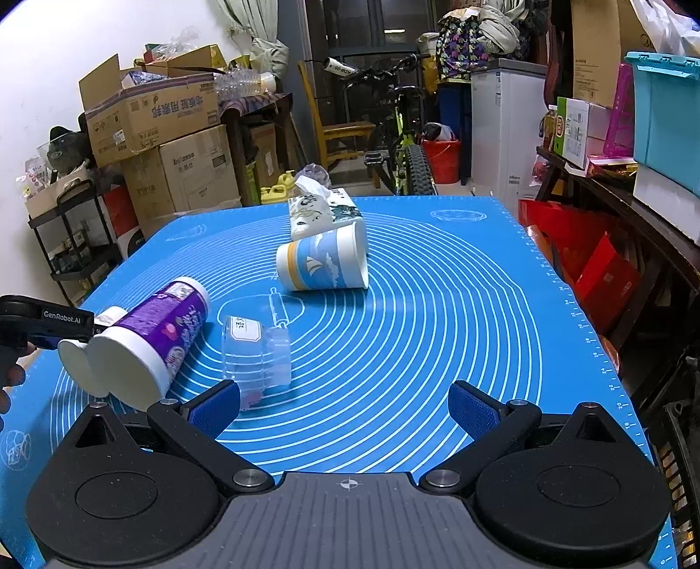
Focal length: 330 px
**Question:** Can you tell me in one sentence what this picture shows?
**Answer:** A black gripper faces a blue table printed with curved white lines, where a purple container, a clear plastic container and a patterned cup lie on their sides in a cluttered room.

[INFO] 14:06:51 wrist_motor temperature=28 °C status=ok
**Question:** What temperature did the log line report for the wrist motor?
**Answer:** 28 °C

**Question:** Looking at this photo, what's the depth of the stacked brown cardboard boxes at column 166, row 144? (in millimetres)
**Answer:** 848

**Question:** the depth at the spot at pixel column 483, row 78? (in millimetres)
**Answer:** 1232

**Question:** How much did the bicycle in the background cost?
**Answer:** I can't tell its price from a photo.

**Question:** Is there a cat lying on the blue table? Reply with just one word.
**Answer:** No

